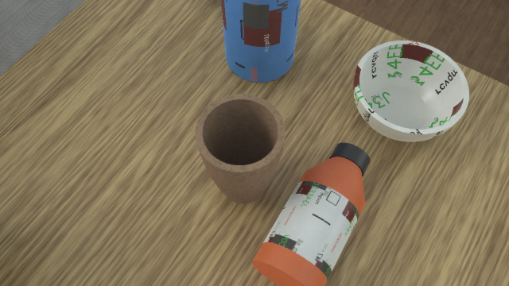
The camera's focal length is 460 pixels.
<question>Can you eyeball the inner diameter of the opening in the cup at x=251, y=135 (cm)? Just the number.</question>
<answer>5.1</answer>
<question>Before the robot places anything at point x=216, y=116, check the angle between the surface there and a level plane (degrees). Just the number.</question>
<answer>88</answer>
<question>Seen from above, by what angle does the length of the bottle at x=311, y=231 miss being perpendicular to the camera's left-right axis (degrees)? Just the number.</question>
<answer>30</answer>
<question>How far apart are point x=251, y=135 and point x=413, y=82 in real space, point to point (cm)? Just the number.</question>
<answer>16.9</answer>
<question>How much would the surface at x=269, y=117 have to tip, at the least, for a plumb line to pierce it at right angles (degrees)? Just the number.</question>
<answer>87</answer>
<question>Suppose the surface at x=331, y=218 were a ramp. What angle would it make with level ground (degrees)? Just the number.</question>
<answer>21</answer>
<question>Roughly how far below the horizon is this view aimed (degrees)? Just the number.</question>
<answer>62</answer>
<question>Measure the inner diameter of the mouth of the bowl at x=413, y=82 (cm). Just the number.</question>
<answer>8.5</answer>
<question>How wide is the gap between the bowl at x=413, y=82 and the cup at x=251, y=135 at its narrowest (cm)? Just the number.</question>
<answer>8.1</answer>
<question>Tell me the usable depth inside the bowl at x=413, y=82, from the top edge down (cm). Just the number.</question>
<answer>3.8</answer>
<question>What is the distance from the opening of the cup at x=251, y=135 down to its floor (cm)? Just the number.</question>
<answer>8.7</answer>
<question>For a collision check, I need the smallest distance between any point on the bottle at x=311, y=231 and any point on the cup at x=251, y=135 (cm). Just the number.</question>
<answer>1.9</answer>
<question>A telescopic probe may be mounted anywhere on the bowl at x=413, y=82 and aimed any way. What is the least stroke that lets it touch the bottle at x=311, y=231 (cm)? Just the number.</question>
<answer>2.7</answer>
